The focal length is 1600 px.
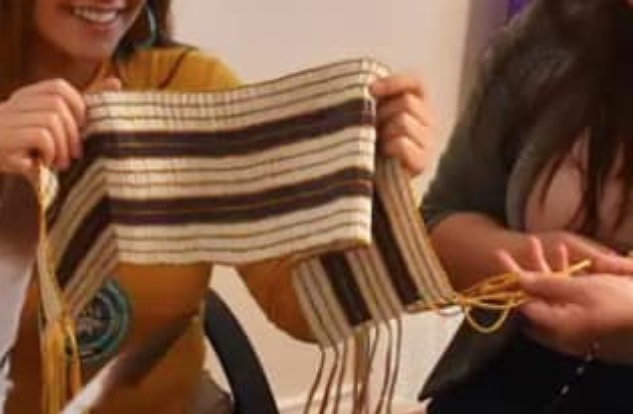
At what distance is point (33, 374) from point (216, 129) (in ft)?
1.22

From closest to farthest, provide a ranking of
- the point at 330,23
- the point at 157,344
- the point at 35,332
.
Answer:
the point at 157,344
the point at 35,332
the point at 330,23

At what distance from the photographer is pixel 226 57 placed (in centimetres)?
243

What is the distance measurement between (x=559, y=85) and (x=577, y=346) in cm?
31

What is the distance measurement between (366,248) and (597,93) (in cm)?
46

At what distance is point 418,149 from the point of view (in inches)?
49.8

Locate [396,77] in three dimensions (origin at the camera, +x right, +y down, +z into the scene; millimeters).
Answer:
(63, -102, 1259)

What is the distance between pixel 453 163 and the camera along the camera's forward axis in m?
1.76

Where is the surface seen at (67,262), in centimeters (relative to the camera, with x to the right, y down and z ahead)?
(-19, 4, 126)

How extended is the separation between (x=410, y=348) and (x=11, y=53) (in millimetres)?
1128

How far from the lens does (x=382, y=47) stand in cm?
254

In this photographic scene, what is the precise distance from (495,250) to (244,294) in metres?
1.06

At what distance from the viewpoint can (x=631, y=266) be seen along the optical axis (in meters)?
1.35

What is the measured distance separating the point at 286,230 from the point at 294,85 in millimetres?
113

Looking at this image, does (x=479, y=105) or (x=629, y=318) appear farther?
(x=479, y=105)

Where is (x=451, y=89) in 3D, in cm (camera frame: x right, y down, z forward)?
(22, -19, 261)

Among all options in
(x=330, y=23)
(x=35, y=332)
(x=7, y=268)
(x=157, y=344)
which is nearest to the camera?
(x=7, y=268)

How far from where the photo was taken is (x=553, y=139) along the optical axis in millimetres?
1640

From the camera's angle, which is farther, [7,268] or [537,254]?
[537,254]

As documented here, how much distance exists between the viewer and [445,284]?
1.24m

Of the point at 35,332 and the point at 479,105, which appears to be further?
the point at 479,105

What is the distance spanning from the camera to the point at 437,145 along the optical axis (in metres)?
2.68

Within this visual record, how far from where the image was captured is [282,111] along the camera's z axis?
1242 millimetres
